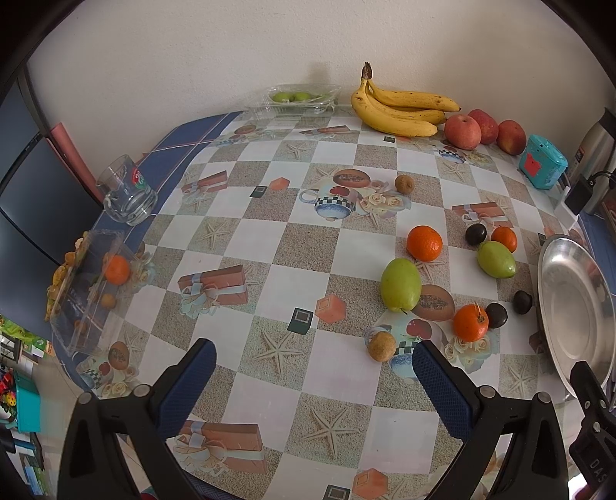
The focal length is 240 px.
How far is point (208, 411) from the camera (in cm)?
18.9
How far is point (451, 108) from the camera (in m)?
0.32
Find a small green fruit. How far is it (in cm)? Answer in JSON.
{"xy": [281, 96], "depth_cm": 43.7}
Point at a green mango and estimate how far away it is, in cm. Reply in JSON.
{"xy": [495, 257], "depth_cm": 19.7}
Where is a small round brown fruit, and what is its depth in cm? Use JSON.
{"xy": [381, 348], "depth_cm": 18.6}
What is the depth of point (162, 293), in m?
0.26
